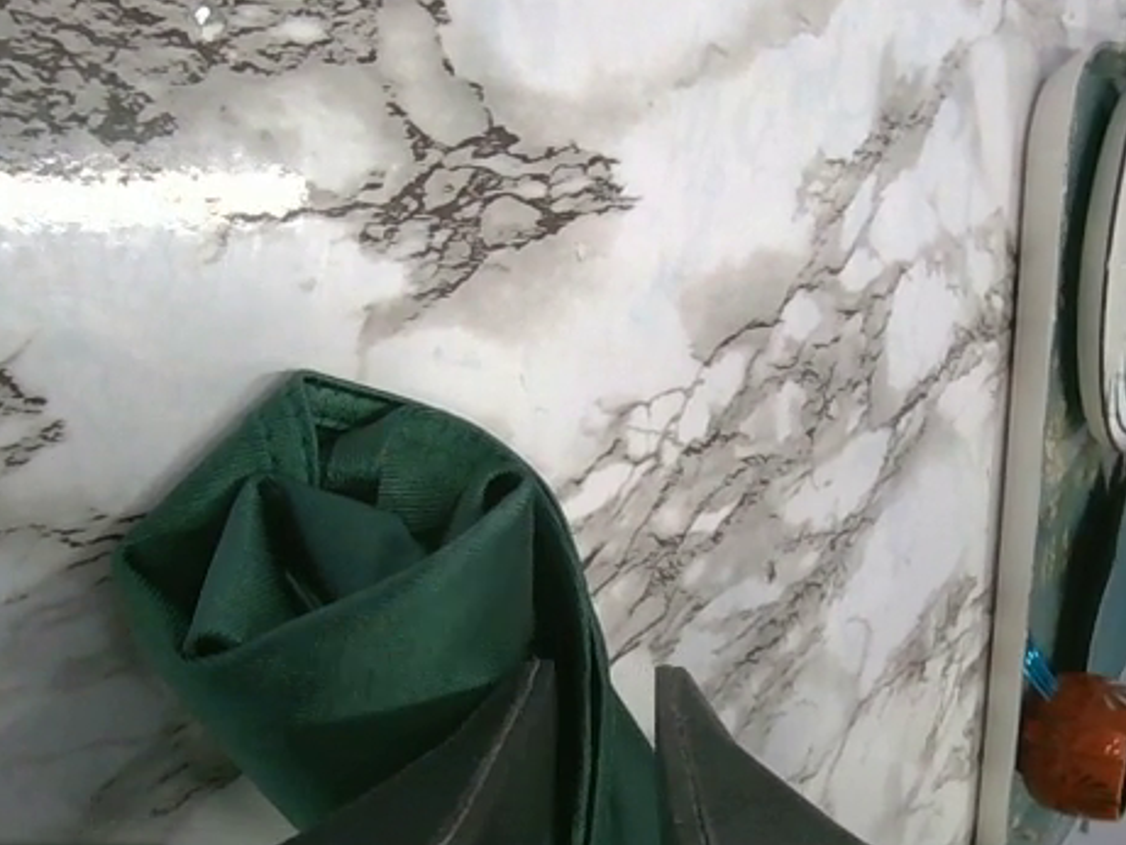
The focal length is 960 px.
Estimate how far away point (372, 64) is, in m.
0.145
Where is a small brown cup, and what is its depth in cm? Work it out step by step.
Position in the image: (1080, 743)
Edges: (1064, 811), (1095, 675)
Apparent span = sqrt((1095 - 1064)^2 + (811 - 675)^2) = 139 px
True span: about 7.7 cm
Depth = focal length * true span / apparent span = 960 * 7.7 / 139 = 53.2 cm
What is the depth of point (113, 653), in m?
0.130
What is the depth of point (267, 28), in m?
0.131
